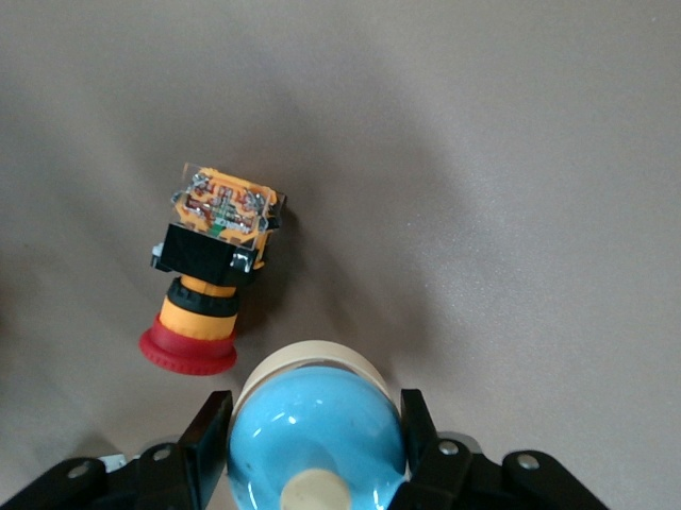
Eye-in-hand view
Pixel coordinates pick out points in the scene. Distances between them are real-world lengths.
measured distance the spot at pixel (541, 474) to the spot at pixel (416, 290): 8.7 cm
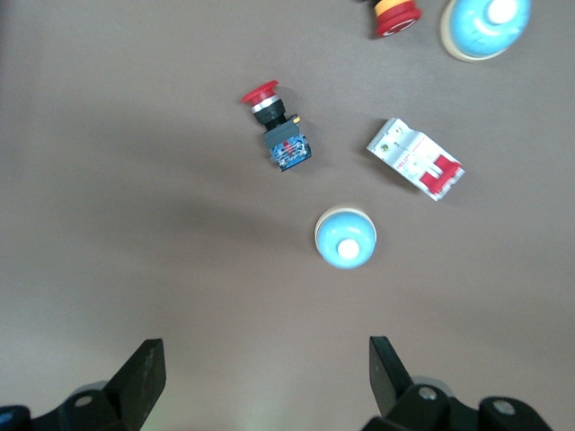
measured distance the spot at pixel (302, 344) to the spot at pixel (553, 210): 30.7 cm
